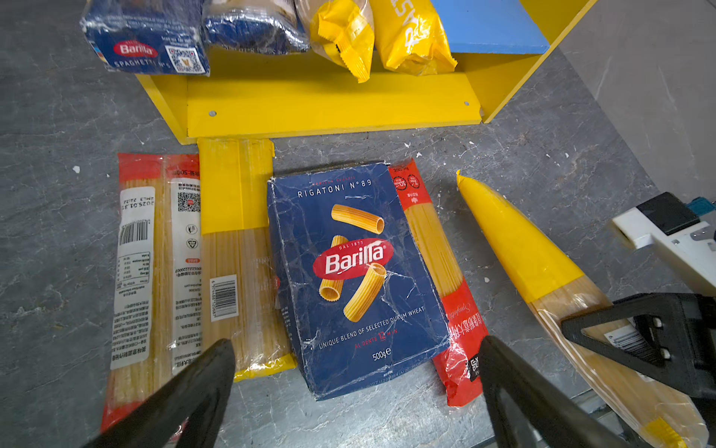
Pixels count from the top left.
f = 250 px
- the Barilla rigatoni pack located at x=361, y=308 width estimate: 14.8 centimeters
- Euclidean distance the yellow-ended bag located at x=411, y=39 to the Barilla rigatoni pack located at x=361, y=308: 23.9 centimeters
